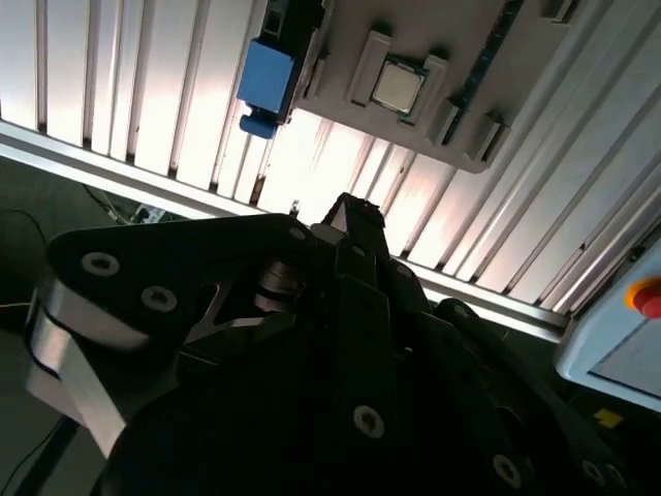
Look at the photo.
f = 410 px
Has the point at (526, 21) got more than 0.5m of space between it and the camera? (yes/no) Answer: no
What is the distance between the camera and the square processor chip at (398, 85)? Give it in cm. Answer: That's 31.6cm.
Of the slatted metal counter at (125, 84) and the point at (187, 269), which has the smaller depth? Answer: Pretty sure it's the point at (187, 269).
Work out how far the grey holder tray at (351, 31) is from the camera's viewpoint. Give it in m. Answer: I'd estimate 0.304m.
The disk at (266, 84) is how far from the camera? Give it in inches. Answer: It's roughly 7.3in from the lens.
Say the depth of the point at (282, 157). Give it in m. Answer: Around 0.370m.
